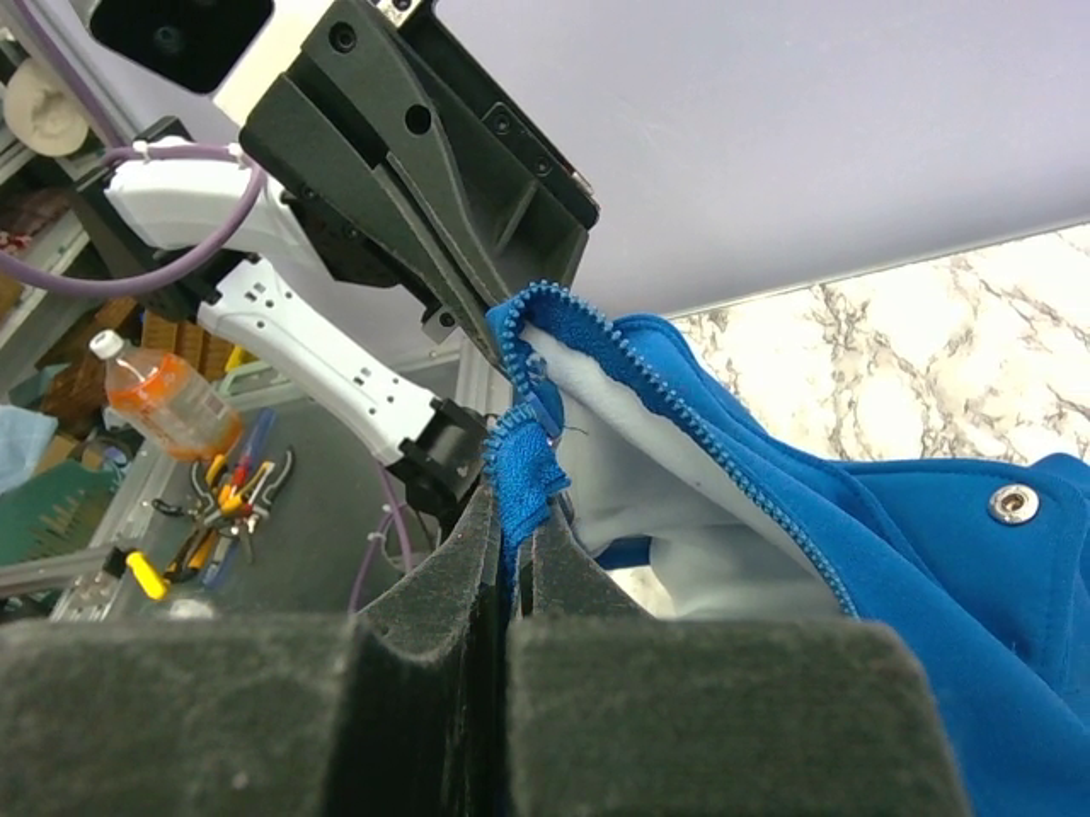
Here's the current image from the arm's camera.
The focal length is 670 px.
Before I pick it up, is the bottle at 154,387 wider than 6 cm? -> yes
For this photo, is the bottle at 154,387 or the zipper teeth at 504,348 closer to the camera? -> zipper teeth
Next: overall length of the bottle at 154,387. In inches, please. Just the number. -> 7.8
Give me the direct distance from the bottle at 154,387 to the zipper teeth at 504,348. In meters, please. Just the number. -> 0.784
